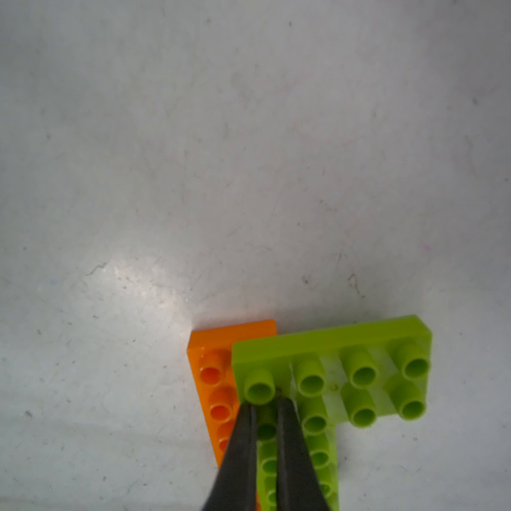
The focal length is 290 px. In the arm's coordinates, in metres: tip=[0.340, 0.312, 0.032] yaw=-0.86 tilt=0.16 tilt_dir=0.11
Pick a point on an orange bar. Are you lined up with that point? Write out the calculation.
Orange bar: at (214, 384)
Going straight down, the gripper lands at: (270, 419)
Gap right in the picture ≈ -0.018 m
Gap up in the picture ≈ 0.009 m
Picture right, in the arm's axes = (cos(yaw), sin(yaw)) = (cos(-0.86), sin(-0.86)) = (0.652, -0.758)
Picture up, in the arm's axes = (-sin(yaw), cos(yaw)) = (0.758, 0.652)
Move = gap right × picture right + gap up × picture up = -0.018 × (0.652, -0.758) + 0.009 × (0.758, 0.652) = (-0.005, 0.020) m
Goal = tip + move = (0.340, 0.312) + (-0.005, 0.020) = (0.335, 0.332) m
Length of the move = √((-0.005)² + 0.020²) = 0.021 m
Lined up (within 0.02 m)? 0.021 ≥ 0.02, so no
